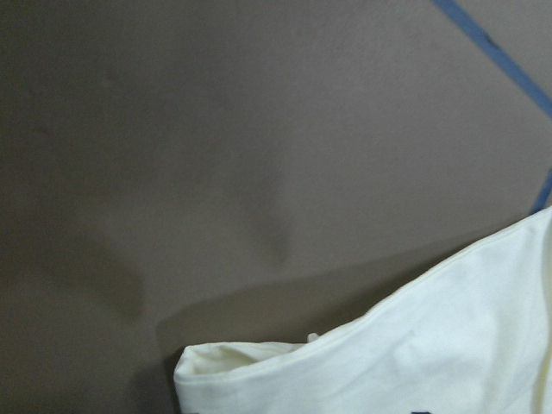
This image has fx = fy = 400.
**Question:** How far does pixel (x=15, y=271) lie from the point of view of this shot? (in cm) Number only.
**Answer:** 15.3

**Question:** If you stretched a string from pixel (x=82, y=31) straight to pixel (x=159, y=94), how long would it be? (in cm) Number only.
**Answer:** 3.5

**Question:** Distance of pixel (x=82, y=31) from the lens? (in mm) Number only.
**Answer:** 150

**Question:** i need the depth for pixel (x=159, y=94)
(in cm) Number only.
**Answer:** 16.2

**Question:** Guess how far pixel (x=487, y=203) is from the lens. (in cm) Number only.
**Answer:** 22.4

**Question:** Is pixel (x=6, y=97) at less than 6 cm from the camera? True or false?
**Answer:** false

